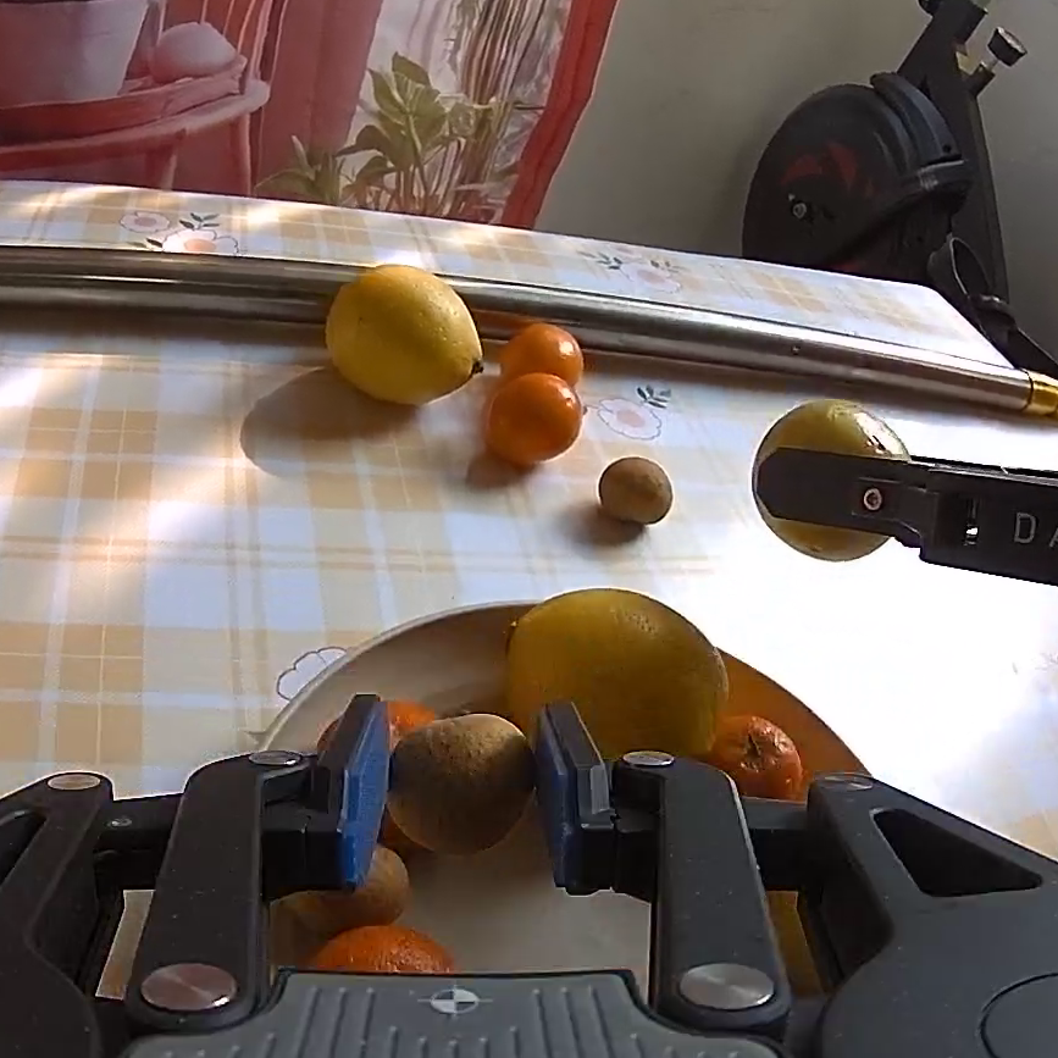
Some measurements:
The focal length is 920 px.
<question>If the yellow-green round fruit at pixel <829, 422> were moved to the other side of the small brown fruit at pixel <463, 775>, which way would it travel in the picture, left or right?</question>
<answer>left</answer>
<question>If this camera image were flipped horizontally once, which side of the yellow-green round fruit at pixel <829, 422> would the small brown fruit at pixel <463, 775> be on: left or right?</question>
<answer>right</answer>
<question>If the camera fired its flash, would the small brown fruit at pixel <463, 775> catch less of that light than the yellow-green round fruit at pixel <829, 422>?</question>
<answer>no</answer>
